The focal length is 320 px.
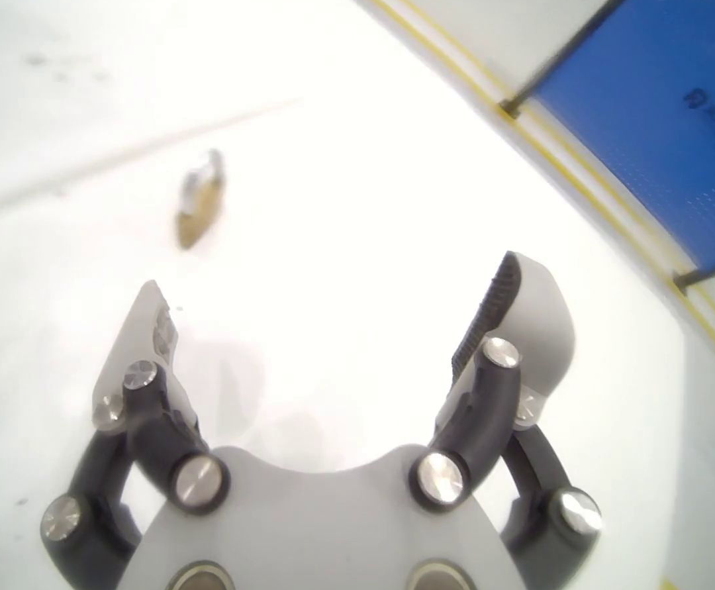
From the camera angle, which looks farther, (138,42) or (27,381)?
(138,42)

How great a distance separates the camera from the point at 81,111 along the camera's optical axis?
19.4cm

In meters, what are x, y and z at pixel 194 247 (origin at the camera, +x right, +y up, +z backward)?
(-0.108, 0.030, -0.201)

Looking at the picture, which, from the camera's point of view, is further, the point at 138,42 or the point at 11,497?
the point at 138,42

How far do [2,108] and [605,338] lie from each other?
561 millimetres

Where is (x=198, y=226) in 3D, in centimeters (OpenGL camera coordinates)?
(-10.2, 4.3, -19.3)

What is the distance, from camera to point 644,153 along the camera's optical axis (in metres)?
1.65

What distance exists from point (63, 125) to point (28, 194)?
6.0 centimetres

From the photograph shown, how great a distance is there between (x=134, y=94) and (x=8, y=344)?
196 mm

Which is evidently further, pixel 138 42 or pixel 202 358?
pixel 138 42

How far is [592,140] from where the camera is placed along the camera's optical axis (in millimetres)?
1743

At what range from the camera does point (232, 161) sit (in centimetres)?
23.5

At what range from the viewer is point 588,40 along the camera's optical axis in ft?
4.79

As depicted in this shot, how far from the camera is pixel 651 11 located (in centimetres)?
125.8

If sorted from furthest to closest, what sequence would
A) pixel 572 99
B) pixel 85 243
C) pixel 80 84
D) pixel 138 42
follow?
pixel 572 99 → pixel 138 42 → pixel 80 84 → pixel 85 243

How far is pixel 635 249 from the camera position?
179.4 centimetres

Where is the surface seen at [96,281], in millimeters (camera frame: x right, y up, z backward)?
(-150, 7, -168)

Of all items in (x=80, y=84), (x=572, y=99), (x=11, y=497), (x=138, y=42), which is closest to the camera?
(x=11, y=497)

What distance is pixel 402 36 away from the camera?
1.66m

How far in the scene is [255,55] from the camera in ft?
0.95

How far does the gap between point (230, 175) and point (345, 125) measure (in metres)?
0.14

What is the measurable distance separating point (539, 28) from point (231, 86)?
2042 millimetres

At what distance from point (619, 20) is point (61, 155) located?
2.19m
